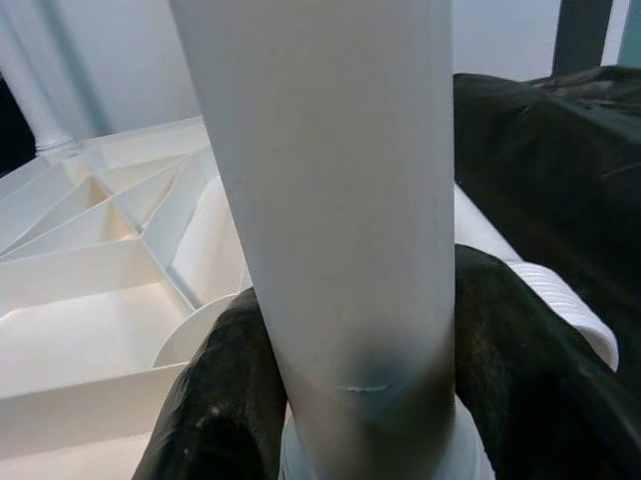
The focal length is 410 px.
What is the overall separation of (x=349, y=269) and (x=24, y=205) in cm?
44.1

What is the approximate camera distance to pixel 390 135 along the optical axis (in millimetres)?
53

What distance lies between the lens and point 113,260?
0.878 feet

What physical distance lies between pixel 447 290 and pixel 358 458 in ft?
0.112

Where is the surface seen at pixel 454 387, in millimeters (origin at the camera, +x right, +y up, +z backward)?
(24, -27, -72)

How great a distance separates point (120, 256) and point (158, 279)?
0.031m

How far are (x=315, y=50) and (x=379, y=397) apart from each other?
5.2 cm

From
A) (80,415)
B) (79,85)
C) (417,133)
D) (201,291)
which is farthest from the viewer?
(79,85)

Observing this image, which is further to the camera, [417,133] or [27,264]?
[27,264]

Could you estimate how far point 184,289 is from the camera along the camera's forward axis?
0.827ft

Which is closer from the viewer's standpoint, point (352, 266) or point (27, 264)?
point (352, 266)

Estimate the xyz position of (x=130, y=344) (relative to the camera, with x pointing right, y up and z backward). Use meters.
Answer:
(-0.105, -0.060, -0.222)

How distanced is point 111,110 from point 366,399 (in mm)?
722

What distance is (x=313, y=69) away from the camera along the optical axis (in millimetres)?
50

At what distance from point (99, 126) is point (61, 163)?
183mm

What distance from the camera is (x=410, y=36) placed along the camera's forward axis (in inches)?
1.95

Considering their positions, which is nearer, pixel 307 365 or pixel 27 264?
pixel 307 365

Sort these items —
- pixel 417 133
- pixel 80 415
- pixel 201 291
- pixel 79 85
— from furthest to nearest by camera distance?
pixel 79 85 > pixel 201 291 > pixel 80 415 > pixel 417 133

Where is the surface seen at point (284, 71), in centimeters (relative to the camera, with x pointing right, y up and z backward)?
(-0.5, 2.0, -5.1)

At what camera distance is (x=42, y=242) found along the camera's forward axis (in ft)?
1.022

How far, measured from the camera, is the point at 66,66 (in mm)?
573

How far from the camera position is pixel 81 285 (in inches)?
10.39

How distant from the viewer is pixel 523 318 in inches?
2.36
